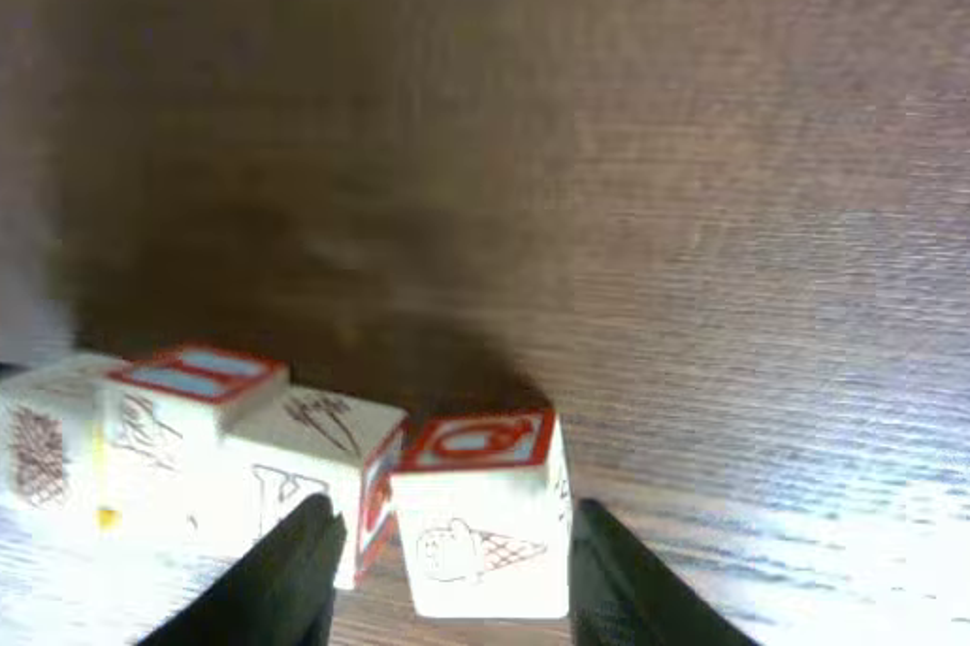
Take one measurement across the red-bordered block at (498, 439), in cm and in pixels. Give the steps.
Physical span ~ 2.8 cm
Edge pixels: (411, 446), (550, 436)
Span in the image = sqrt((550 - 411)**2 + (446 - 436)**2) = 139 px
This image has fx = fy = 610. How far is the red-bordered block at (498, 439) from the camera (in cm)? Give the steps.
Distance from the camera = focal length * physical span / span in the image = 610 * 2.8 / 139 = 12.3 cm
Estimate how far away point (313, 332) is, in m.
0.14
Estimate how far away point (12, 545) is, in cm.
18.1
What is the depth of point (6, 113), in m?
0.15
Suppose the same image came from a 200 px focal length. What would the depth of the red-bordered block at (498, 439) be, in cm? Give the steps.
Distance from the camera = focal length * physical span / span in the image = 200 * 2.8 / 139 = 4.0 cm
